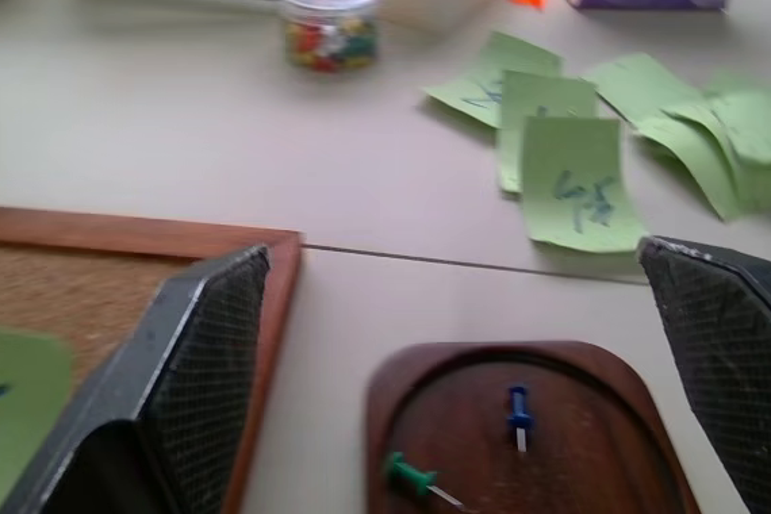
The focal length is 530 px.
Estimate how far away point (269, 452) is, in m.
0.16
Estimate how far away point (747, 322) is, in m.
0.07
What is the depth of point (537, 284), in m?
0.22
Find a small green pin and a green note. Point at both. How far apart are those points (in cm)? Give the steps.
Small green pin: at (418, 479), depth ≈ 14.9 cm
Green note: at (578, 207), depth ≈ 24.9 cm
Offset across the image ≈ 11.5 cm
Depth offset = 24.9 - 14.9 = 10.0 cm
Total distance = √(offset across the image² + depth offset²) = √(11.5² + 10.0²) = 15.2 cm
